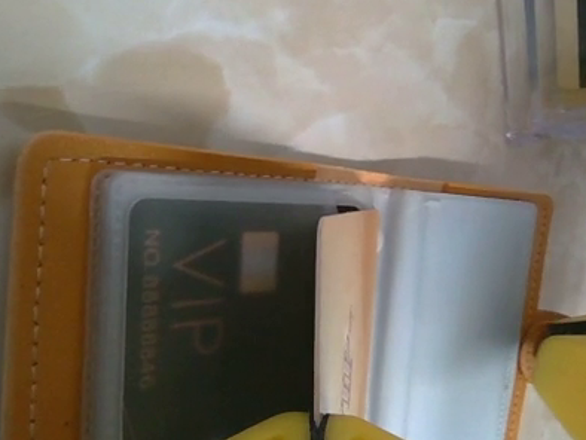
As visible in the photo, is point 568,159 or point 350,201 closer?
point 350,201

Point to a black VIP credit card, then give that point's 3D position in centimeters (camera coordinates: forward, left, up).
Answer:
(211, 320), at (10.0, 1.4, -1.7)

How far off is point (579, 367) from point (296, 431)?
0.09 meters

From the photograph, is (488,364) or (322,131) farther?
(488,364)

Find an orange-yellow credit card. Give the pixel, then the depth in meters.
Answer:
(345, 309), 0.115 meters

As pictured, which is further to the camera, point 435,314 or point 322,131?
point 435,314

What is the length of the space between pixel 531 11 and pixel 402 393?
0.13 m

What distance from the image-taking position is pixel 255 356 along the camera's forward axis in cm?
10.6

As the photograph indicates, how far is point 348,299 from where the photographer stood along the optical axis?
0.383ft

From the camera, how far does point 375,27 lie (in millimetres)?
138

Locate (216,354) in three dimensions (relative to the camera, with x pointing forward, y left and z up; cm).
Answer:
(10.1, 1.3, -2.3)

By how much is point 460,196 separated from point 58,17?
10.4 cm

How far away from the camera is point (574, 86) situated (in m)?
0.19

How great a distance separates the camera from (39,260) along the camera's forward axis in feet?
0.28

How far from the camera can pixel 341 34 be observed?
0.428 feet

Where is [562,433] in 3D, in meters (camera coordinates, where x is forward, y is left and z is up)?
(0.243, -0.116, -0.091)

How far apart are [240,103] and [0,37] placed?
4.3 cm

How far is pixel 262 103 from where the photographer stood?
0.12m

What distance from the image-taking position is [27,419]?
0.09 metres
